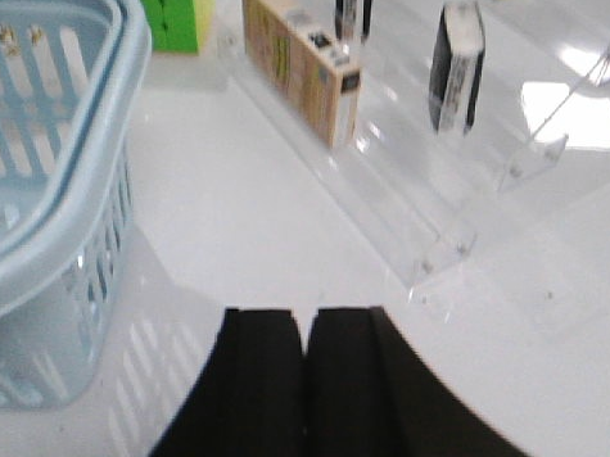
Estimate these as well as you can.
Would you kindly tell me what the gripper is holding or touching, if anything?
The gripper does not appear to be holding or touching anything.
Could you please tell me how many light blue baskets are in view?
Just one.
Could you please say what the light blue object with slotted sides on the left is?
It is a plastic basket.
Estimate how far from the lens the spot located at <455, 66> is. In inches, please. Reply in plain English.
I'd say 15.5 in.
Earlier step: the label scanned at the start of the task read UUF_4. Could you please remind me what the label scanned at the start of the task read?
UUF_4
